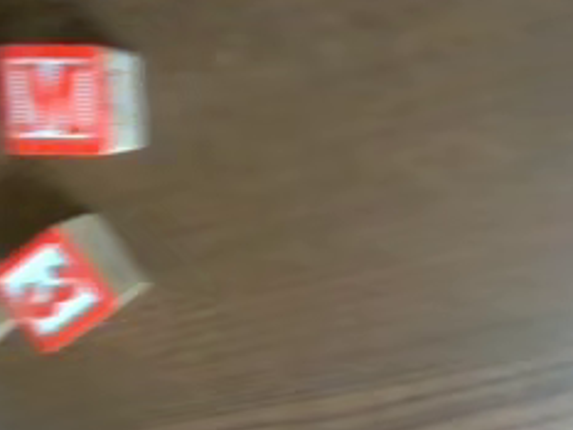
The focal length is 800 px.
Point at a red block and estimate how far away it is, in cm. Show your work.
Pixel: (70, 87)
Edge pixels: (1, 99), (143, 99)
Apparent size = 143 - 1 = 142 px
Physical size ≈ 4.2 cm
Depth = focal length * physical size / apparent size = 800 * 4.2 / 142 = 23.7 cm
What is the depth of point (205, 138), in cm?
26.0
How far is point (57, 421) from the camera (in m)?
0.290
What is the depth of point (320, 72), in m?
0.253
